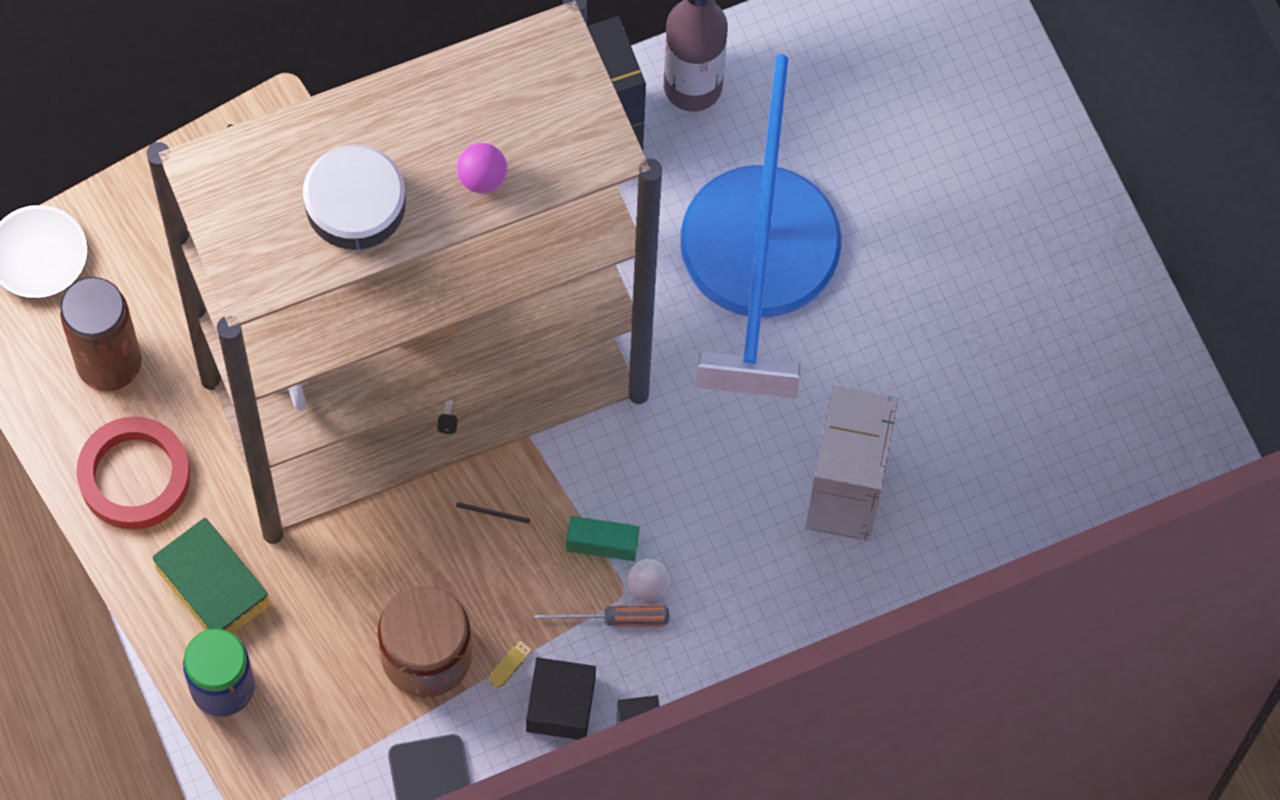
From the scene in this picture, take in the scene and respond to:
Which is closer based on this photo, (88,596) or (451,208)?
(451,208)

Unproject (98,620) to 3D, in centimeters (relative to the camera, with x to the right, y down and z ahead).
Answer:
(-64.0, 26.1, 487.9)

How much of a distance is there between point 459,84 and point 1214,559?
0.788 m

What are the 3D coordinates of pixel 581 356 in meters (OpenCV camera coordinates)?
(-0.057, -0.043, 4.041)

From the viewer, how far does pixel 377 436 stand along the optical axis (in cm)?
400.9

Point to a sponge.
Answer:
(211,579)

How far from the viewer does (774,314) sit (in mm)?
4056

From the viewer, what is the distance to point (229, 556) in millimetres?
3934

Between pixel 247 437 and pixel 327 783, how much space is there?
396 mm

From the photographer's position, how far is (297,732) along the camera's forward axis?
3.914m

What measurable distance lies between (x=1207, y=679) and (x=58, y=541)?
4.898ft

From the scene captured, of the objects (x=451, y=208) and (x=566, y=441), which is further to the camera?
(x=566, y=441)

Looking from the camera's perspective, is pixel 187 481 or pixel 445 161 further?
pixel 187 481

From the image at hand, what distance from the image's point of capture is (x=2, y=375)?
403.1cm

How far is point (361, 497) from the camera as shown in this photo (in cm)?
398.8

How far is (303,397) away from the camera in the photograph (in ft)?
12.336

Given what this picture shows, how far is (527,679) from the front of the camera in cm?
393.6

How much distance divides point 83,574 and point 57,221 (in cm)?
91.9
